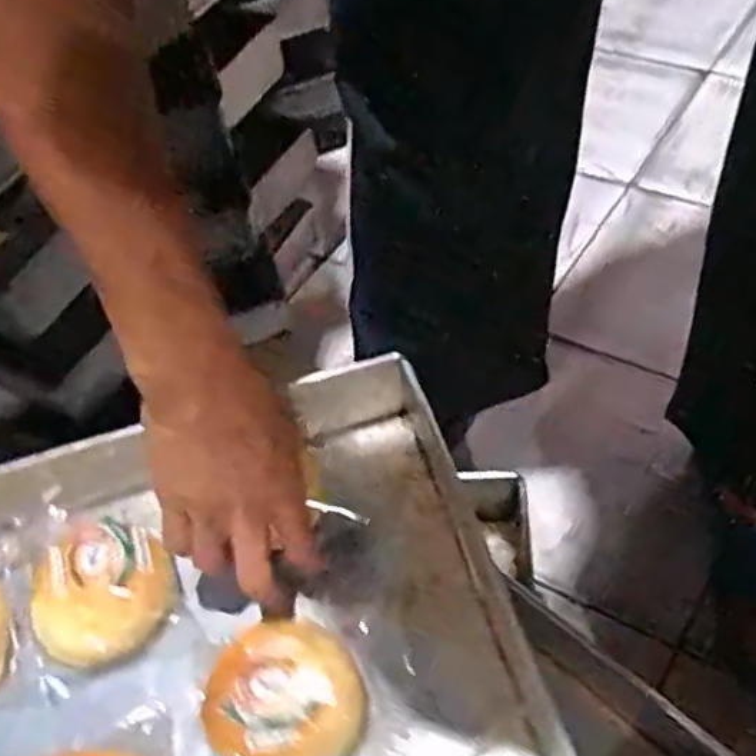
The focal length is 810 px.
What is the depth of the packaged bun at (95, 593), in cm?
51.8
